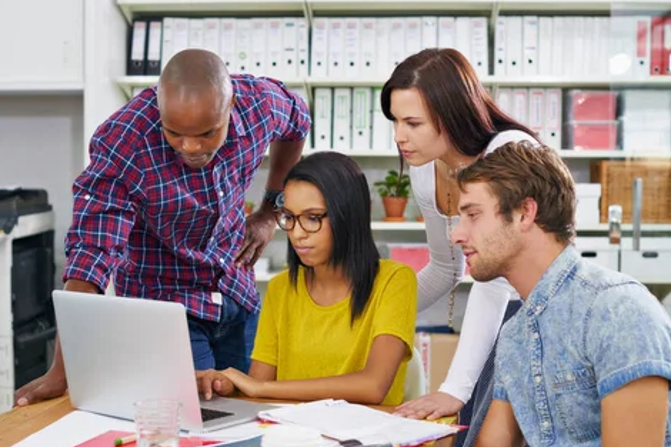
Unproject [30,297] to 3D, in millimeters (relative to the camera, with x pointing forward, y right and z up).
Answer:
(3677, -1201, -293)

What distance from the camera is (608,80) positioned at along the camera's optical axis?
3.74 meters

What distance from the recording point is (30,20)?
3807 mm

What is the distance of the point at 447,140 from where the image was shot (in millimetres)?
1877

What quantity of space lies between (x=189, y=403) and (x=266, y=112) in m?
1.02

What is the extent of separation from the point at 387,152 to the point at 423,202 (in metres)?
1.73

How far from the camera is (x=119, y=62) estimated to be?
393 centimetres

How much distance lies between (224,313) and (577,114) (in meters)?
2.17

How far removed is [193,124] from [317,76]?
211 cm

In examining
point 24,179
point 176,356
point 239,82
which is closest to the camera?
point 176,356

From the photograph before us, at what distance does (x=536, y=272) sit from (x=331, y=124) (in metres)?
2.50

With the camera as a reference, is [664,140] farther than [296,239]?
Yes

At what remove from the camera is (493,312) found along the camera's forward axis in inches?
71.4

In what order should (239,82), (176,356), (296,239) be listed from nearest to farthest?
(176,356) → (296,239) → (239,82)

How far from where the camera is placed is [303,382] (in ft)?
5.48

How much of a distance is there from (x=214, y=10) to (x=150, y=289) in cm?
212

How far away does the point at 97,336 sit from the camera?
1.45m

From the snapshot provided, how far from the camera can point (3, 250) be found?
3464mm

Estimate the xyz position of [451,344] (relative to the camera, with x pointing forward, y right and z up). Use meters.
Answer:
(3.74, 0.46, -0.48)

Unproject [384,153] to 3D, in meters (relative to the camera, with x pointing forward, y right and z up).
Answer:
(3.82, 0.20, 0.28)

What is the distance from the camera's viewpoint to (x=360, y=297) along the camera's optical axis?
1.83m

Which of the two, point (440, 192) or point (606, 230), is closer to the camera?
point (440, 192)

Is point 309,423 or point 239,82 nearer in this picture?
point 309,423
